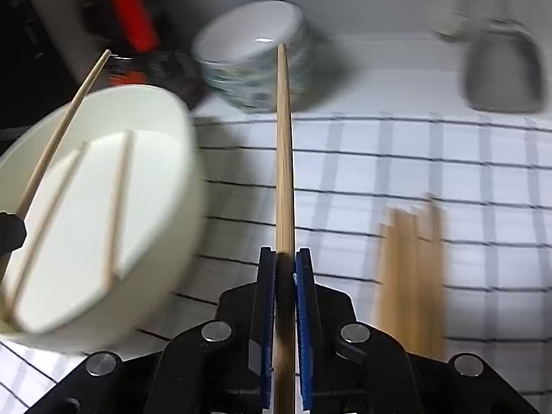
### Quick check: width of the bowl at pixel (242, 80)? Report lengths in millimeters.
That'd be about 112 millimeters.

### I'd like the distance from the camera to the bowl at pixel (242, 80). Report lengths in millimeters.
About 340 millimeters.

